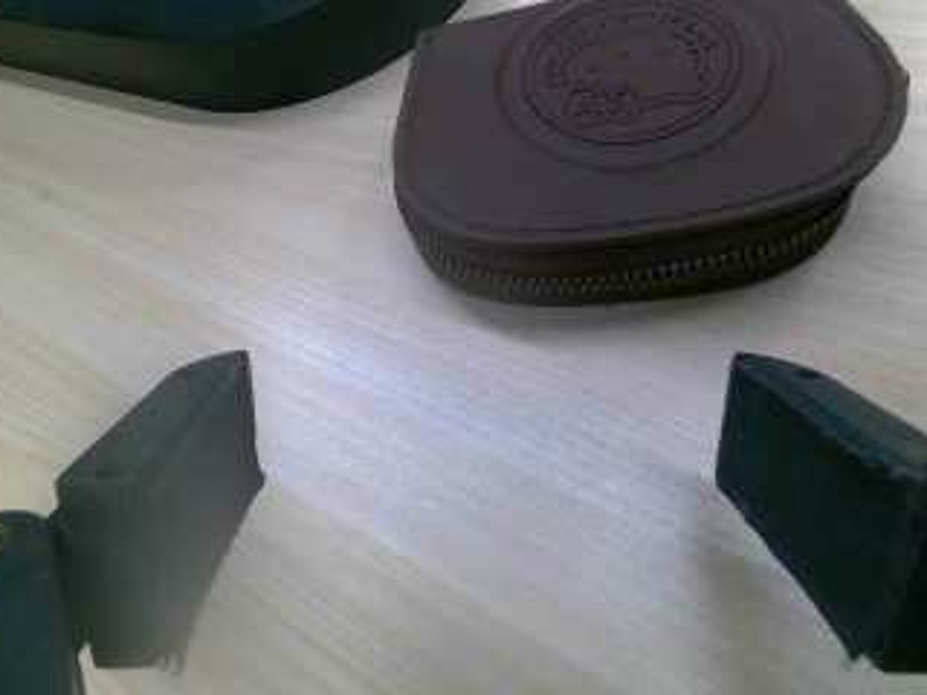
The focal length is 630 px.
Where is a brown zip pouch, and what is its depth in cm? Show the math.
Pixel: (641, 140)
Edges: (395, 152), (887, 152)
Size in pixels = 887 - 395 = 492 px
Real size ≈ 10.1 cm
Depth = focal length × real size / size in pixels = 630 × 10.1 / 492 = 12.9 cm
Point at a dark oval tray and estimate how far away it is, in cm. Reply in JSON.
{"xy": [204, 53], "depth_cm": 20.0}
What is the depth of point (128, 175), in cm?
22.0
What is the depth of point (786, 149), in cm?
12.4
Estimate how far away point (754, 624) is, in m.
0.110
